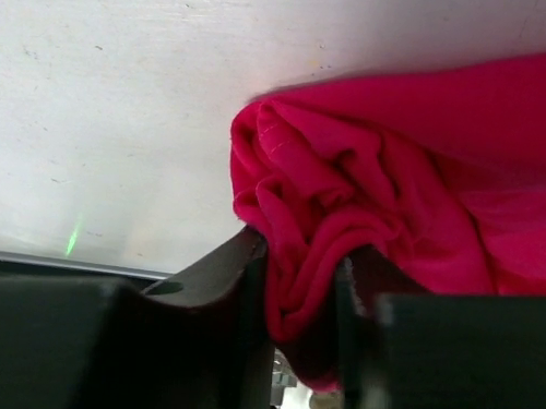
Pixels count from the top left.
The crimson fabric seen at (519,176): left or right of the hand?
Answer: For the crimson fabric seen at (519,176), it's right.
